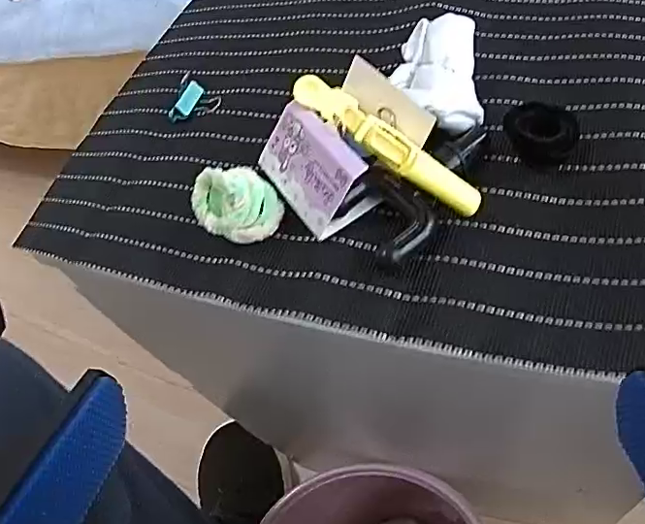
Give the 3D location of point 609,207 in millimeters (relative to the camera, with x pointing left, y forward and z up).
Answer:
(-127, 242, 23)

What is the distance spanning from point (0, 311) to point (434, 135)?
20.8 cm

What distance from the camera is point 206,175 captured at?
280mm

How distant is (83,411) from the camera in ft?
0.310

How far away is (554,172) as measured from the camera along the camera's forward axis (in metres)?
0.263

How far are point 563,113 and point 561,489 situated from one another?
0.932ft

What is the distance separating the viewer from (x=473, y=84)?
31.0cm

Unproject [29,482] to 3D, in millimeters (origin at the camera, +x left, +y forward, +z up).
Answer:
(43, 76, -33)

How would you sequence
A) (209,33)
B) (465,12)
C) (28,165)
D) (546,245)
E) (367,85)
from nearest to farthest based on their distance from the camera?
1. (546,245)
2. (367,85)
3. (465,12)
4. (209,33)
5. (28,165)

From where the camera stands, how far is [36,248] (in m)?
0.347

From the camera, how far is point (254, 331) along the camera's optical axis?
29.8 centimetres

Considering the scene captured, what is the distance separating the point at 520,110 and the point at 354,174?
8.8cm

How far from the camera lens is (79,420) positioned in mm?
93

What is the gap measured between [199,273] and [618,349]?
196mm

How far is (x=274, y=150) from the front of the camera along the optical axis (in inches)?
11.72

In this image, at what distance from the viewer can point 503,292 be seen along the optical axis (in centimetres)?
23.9

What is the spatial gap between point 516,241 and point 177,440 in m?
0.675

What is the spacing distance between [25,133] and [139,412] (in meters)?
0.577

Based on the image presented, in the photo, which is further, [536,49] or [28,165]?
[28,165]

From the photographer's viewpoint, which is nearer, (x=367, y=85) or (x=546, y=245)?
(x=546, y=245)

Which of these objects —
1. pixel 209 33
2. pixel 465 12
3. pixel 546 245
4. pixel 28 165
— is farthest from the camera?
pixel 28 165

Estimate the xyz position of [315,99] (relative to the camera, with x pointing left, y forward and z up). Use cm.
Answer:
(0.4, 28.1, 7.8)
